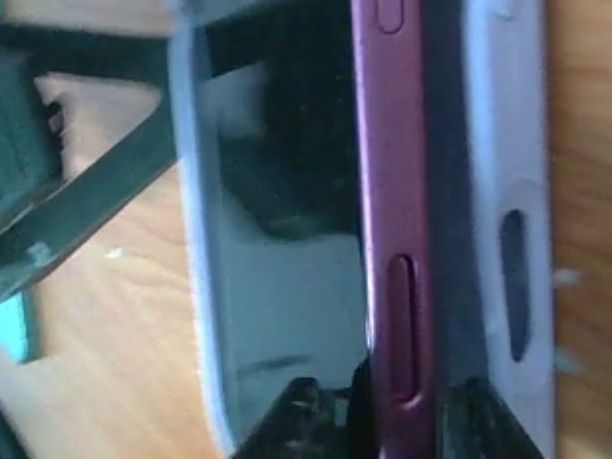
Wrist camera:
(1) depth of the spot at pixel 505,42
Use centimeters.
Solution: 8.7 cm.
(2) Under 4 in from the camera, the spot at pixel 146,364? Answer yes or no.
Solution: No.
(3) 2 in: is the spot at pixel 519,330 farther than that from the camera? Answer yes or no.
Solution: Yes.
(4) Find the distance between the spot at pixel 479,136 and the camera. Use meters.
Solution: 0.089 m.
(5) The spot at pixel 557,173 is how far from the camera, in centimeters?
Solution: 9.3 cm.
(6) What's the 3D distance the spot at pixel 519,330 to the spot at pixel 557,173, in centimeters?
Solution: 2.0 cm.
